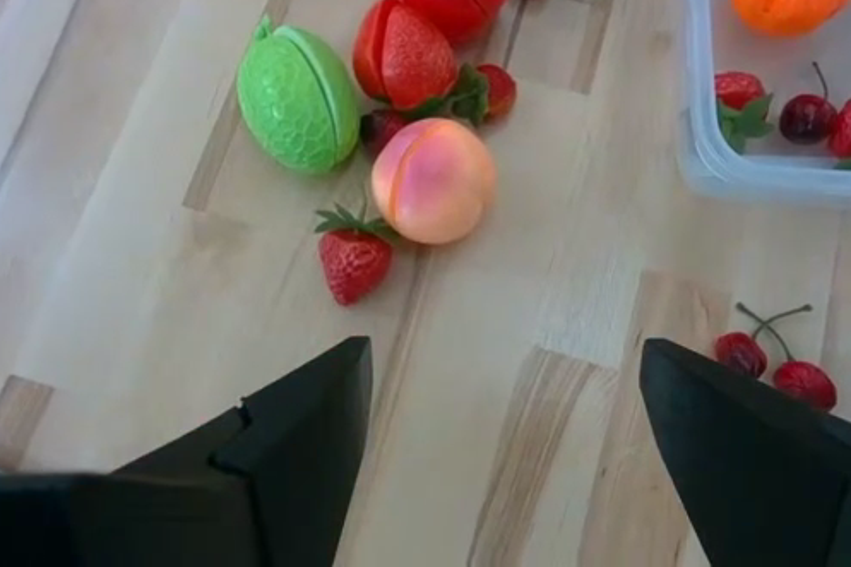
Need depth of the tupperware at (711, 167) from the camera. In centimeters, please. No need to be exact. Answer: 21
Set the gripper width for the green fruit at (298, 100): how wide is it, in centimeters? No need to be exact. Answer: 6
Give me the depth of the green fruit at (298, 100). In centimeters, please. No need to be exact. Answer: 23
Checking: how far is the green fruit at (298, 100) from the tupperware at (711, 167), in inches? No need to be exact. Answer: 7
